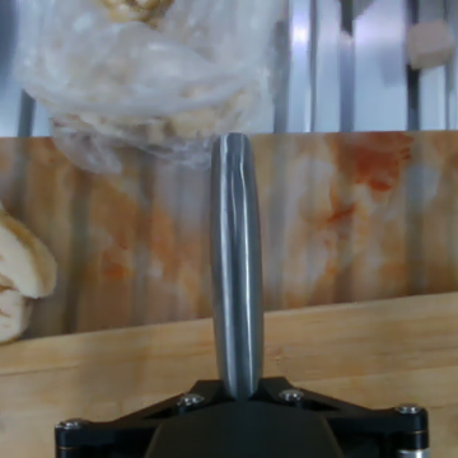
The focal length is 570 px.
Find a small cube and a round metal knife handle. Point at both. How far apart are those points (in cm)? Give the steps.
Small cube: at (429, 37), depth: about 33.7 cm
Round metal knife handle: at (234, 199), depth: about 16.0 cm
Difference across the image: about 15.3 cm
Depth difference = 33.7 - 16.0 = 17.7 cm
Distance = sqrt(difference across the image^2 + depth difference^2) = sqrt(15.3^2 + 17.7^2) = 23.4 cm
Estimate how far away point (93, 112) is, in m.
0.314
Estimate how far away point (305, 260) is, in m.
0.339
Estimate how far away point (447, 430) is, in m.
0.302
